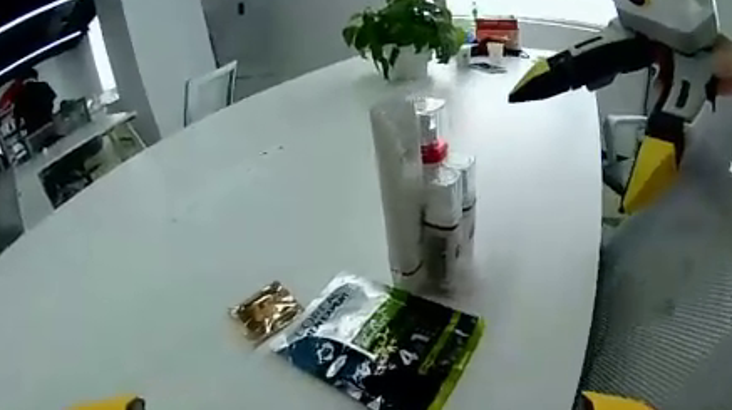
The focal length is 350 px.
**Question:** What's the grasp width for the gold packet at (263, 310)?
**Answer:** 5.9 centimetres

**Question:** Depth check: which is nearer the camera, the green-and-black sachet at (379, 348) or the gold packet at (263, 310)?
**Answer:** the green-and-black sachet

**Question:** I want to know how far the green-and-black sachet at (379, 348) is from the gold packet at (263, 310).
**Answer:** 12.9 centimetres

